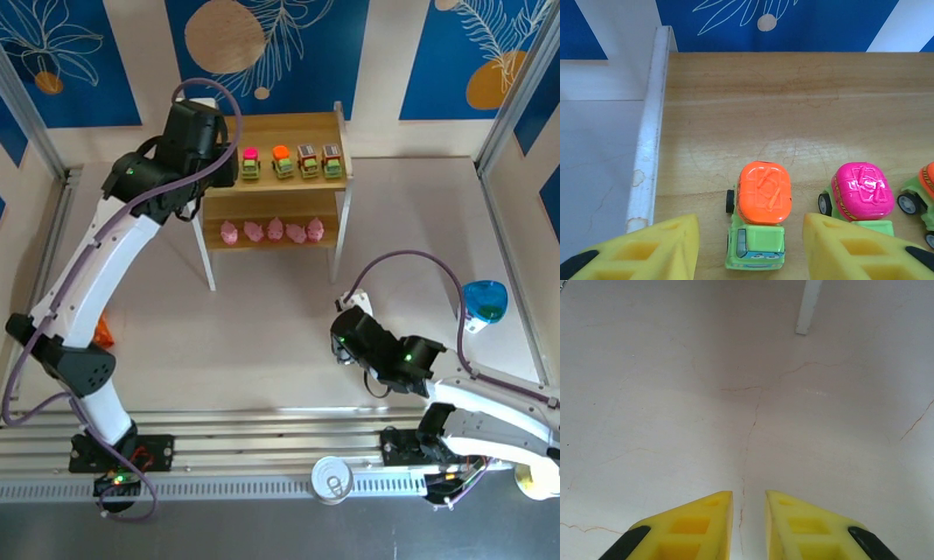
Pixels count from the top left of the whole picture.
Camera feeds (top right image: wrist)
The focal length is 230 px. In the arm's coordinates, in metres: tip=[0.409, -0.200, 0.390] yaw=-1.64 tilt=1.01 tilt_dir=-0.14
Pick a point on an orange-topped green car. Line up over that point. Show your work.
Orange-topped green car: pixel (760, 219)
Where the gripper would land: (748, 229)
Error right in the image ≈ 0.005 m
Error up in the image ≈ 0.003 m
Image right, in the arm's axes = (cos(yaw), sin(yaw)) = (cos(-1.64), sin(-1.64)) = (-0.069, -0.998)
Image up, in the arm's axes = (-sin(yaw), cos(yaw)) = (0.998, -0.069)
Move = error right × image right + error up × image up = 0.005 × (-0.069, -0.998) + 0.003 × (0.998, -0.069) = (0.003, -0.005) m
Goal = tip + move = (0.409, -0.200) + (0.003, -0.005) = (0.412, -0.205) m
Length of the move = √(0.003² + (-0.005)²) = 0.006 m
Lined up before moving (within 0.02 m)? 0.006 < 0.02, so yes
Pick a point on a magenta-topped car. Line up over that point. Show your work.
Magenta-topped car: pixel (860, 195)
Where the gripper would land: (748, 229)
Error right in the image ≈ 0.053 m
Error up in the image ≈ 0.015 m
Image right, in the arm's axes = (cos(yaw), sin(yaw)) = (cos(-1.64), sin(-1.64)) = (-0.069, -0.998)
Image up, in the arm's axes = (-sin(yaw), cos(yaw)) = (0.998, -0.069)
Move = error right × image right + error up × image up = 0.053 × (-0.069, -0.998) + 0.015 × (0.998, -0.069) = (0.011, -0.054) m
Goal = tip + move = (0.409, -0.200) + (0.011, -0.054) = (0.420, -0.254) m
Length of the move = √(0.011² + (-0.054)²) = 0.055 m
Lined up before moving (within 0.02 m)? 0.055 ≥ 0.02, so no
